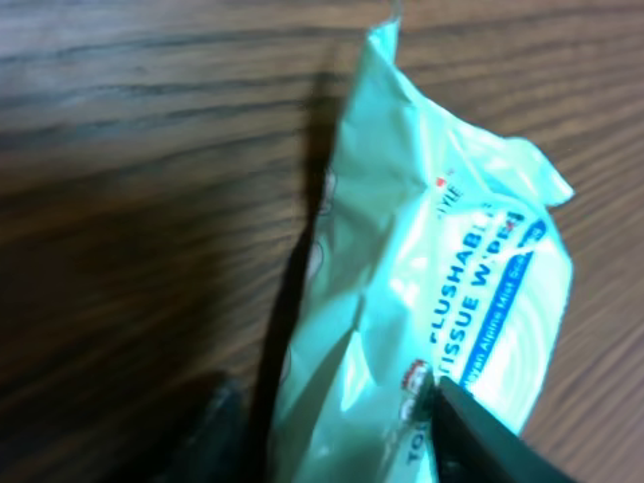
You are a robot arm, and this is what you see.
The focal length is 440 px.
- tell me up or down in the wrist image to point at the teal packet
Return JSON.
- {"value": "up"}
